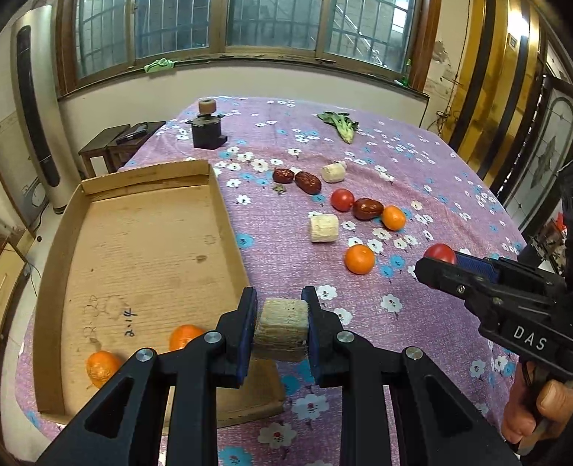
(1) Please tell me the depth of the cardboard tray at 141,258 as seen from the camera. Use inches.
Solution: 8.1 inches
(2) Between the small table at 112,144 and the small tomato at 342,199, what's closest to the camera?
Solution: the small tomato
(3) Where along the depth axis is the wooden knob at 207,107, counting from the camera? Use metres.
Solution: 0.352 metres
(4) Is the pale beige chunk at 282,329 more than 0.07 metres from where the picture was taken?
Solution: yes
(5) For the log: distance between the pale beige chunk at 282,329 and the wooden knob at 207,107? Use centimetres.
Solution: 39.8 centimetres
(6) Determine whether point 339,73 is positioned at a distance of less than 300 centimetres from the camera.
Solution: yes
